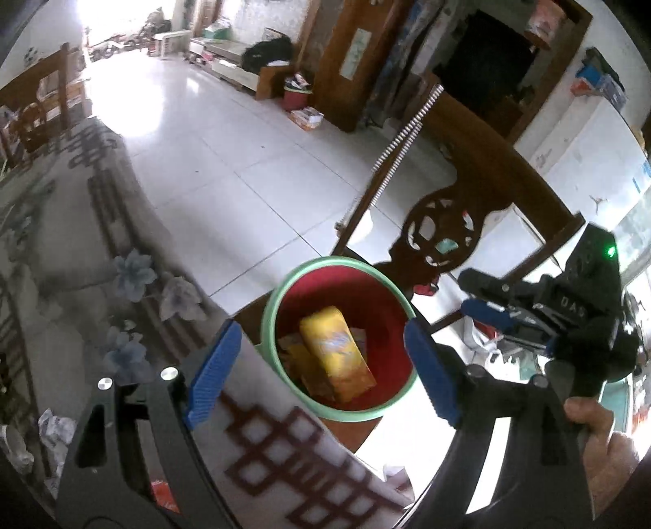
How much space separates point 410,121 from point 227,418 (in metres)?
0.524

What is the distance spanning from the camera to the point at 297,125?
6.170ft

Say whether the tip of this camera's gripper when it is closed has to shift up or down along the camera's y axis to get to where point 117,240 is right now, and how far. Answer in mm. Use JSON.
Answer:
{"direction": "up", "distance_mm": 53}

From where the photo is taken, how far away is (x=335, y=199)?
4.941 feet

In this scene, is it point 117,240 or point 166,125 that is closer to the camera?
point 117,240

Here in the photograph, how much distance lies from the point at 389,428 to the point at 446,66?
3779mm

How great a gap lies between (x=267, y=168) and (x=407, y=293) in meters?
1.222

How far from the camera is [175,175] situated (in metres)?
1.235

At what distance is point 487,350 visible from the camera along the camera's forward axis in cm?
113.9

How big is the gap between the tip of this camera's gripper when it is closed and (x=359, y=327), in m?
0.380

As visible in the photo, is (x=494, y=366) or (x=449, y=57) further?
(x=449, y=57)

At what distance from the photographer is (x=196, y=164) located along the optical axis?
52.24 inches

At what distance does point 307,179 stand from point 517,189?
1.315 metres

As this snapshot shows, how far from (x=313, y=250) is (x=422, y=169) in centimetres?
153.4

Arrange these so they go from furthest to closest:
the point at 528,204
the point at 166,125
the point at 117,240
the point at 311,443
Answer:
1. the point at 166,125
2. the point at 528,204
3. the point at 117,240
4. the point at 311,443

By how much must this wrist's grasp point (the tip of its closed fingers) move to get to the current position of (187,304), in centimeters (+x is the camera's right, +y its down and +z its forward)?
(-13.4, 1.3, 8.6)

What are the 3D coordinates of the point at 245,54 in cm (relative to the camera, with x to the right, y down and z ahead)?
(-73.9, -189.2, 169.6)

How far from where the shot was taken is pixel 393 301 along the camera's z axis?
41.3cm

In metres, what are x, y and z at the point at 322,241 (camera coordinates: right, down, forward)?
(-0.009, -0.074, 1.290)

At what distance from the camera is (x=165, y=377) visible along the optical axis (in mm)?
67

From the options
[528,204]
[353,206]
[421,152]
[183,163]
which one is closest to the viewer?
[528,204]

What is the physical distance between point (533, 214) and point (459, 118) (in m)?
0.225

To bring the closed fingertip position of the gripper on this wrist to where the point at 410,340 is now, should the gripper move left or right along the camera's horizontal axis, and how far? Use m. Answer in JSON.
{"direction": "right", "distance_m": 0.037}

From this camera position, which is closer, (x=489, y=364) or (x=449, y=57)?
(x=489, y=364)

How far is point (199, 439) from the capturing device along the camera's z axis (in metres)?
0.152

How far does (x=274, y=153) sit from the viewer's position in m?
1.582

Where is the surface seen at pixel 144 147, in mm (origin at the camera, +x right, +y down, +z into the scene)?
(-1245, -747, 1284)
